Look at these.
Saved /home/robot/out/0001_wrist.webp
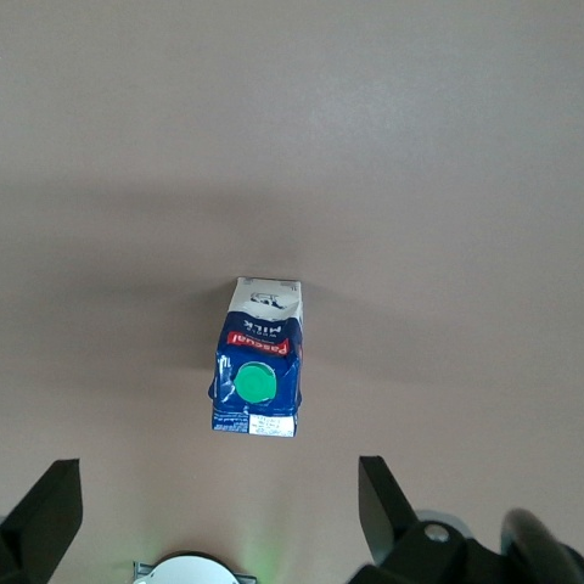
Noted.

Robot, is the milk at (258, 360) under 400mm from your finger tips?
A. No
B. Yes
B
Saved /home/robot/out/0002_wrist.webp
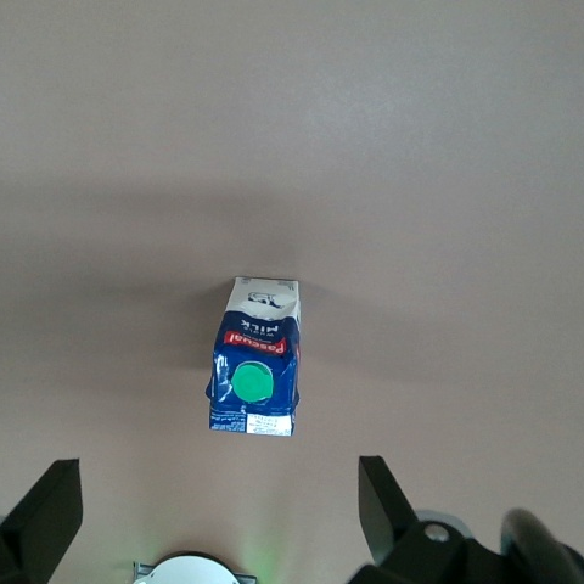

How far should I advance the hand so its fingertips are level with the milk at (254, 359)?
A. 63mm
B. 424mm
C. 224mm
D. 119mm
C
